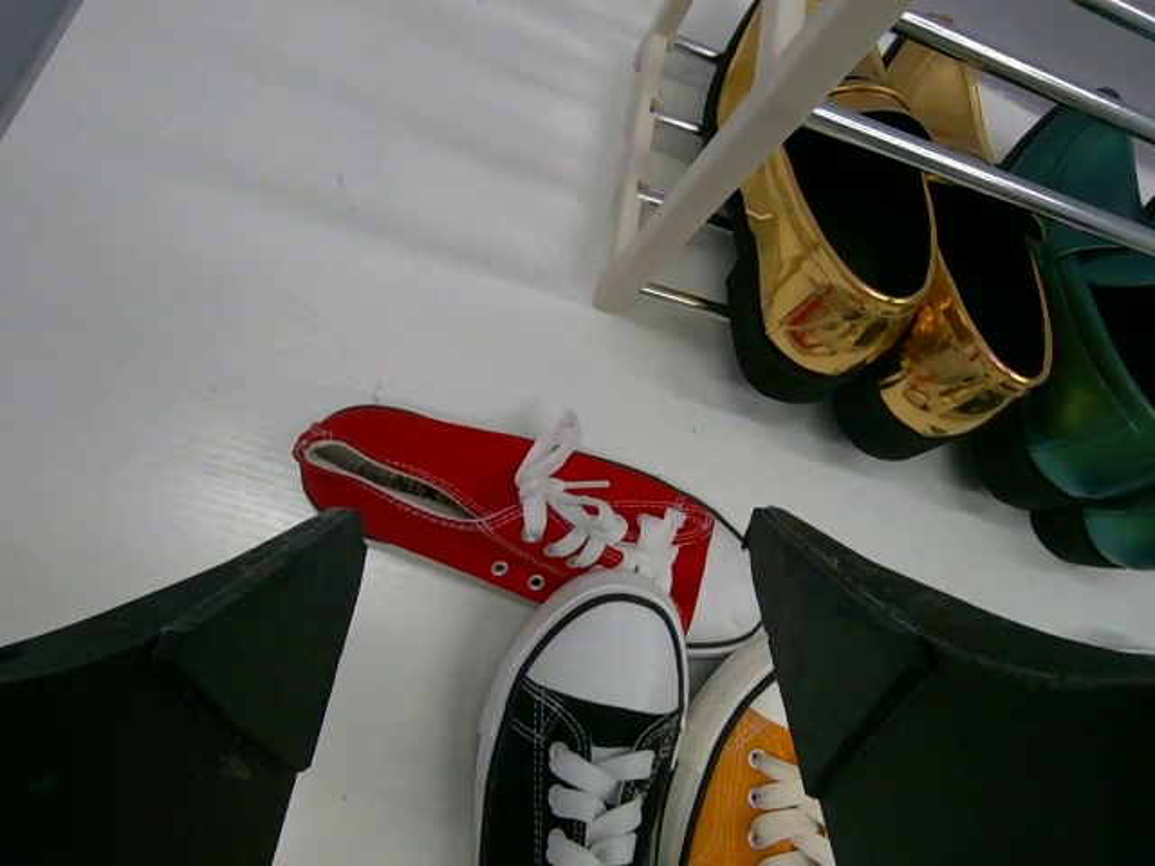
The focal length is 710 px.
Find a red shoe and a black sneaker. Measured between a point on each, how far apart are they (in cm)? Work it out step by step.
Red shoe: at (491, 504), depth: about 32.5 cm
Black sneaker: at (583, 720), depth: about 30.1 cm
Gap in the image plane: about 10.0 cm
Depth gap = 32.5 - 30.1 = 2.4 cm
Total distance = sqrt(gap in the image plane^2 + depth gap^2) = sqrt(10.0^2 + 2.4^2) = 10.3 cm
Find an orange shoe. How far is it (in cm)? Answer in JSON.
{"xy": [740, 810], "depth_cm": 32.6}
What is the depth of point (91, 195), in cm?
34.8
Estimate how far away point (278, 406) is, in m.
0.35
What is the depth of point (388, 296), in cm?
38.2
